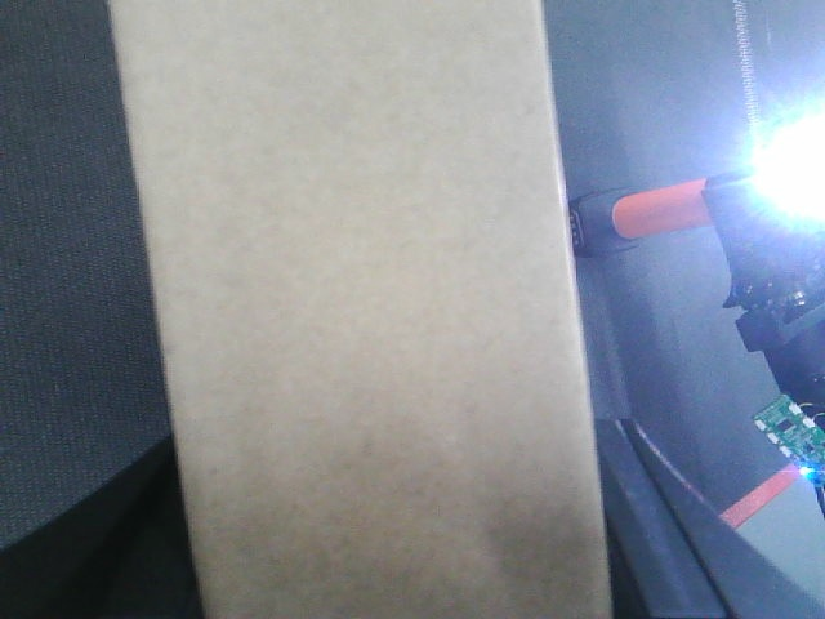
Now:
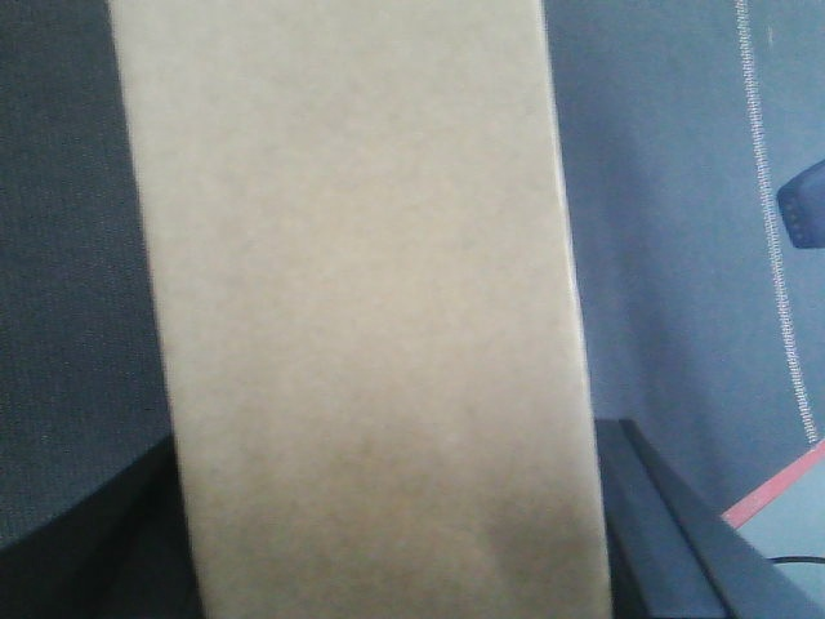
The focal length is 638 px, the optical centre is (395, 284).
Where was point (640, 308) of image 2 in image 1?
[635, 309]
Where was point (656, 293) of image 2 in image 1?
[652, 293]
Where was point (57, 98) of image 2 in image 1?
[57, 99]
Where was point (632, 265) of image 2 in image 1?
[628, 265]
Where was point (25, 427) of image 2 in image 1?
[24, 427]
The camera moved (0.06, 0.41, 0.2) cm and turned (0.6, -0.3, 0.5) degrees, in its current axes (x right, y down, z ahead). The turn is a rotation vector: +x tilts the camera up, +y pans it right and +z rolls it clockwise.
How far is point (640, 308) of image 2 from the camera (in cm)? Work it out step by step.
In image 1: (635, 309)
Lens distortion: small
Corrected for the turn = (635, 309) rotated by (-0.6, 0.3, -0.5) degrees = (639, 314)
Disparity in y = 314 - 308 = 6 px, too small to triangulate
Depth by eye ~ 53.2 cm
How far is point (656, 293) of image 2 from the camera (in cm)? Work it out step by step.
In image 1: (652, 293)
Lens distortion: small
Corrected for the turn = (652, 293) rotated by (-0.6, 0.3, -0.5) degrees = (656, 297)
Disparity in y = 297 - 293 = 4 px, too small to triangulate
Depth by eye ~ 55.8 cm
